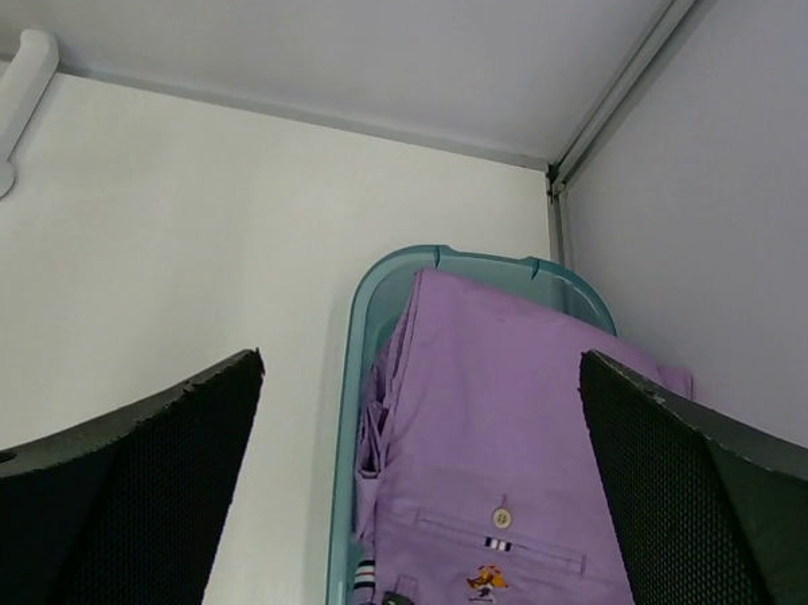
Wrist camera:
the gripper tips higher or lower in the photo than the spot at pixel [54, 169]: lower
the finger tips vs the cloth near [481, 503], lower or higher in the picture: higher
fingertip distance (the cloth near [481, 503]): 33 centimeters
